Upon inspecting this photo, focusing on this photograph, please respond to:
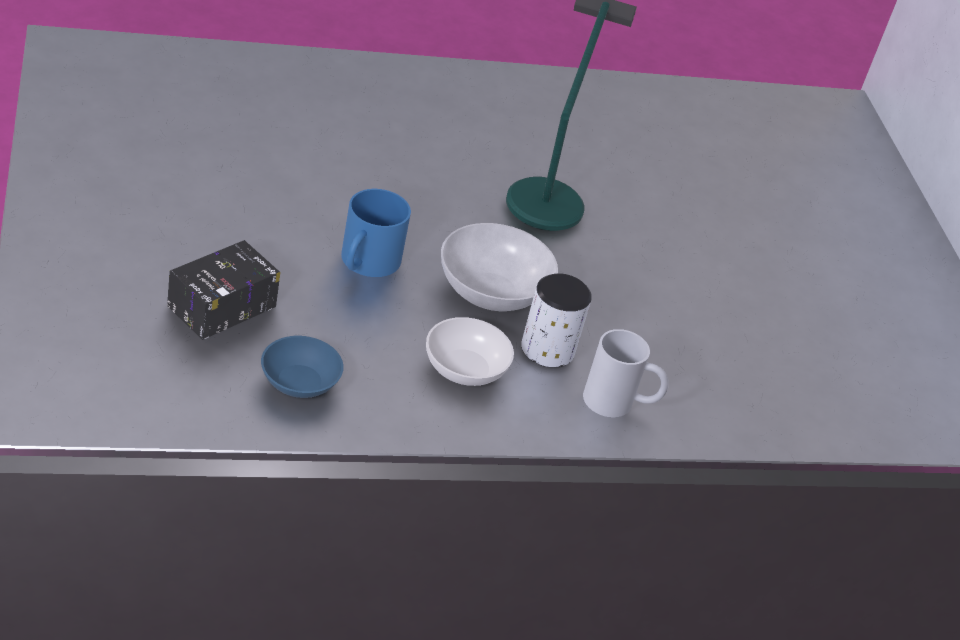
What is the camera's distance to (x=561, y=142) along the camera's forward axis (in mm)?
2225

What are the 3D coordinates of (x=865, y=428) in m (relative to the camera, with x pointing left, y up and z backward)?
(-0.522, -0.147, -2.123)

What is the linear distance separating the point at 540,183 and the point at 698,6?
6.778 feet

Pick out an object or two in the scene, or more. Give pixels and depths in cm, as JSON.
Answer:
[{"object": "mug", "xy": [375, 232], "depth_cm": 212.0}, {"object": "bowl", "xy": [469, 351], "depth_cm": 208.7}]

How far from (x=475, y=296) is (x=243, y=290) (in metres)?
0.312

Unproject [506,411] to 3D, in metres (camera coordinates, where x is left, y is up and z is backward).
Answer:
(-0.034, -0.118, -2.020)

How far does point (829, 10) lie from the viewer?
173.06 inches

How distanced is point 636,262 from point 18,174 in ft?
2.927

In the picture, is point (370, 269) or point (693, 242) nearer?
point (370, 269)

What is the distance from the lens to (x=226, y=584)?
57.54 inches

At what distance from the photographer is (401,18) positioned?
3.945 meters

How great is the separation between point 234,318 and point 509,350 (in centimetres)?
36.1

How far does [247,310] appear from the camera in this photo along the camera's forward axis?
6.716ft

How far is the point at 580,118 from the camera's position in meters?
2.566

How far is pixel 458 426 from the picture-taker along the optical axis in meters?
1.984

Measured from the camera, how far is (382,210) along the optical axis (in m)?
2.197

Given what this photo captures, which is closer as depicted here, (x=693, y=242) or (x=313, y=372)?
(x=313, y=372)

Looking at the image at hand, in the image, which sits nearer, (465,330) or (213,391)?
(213,391)
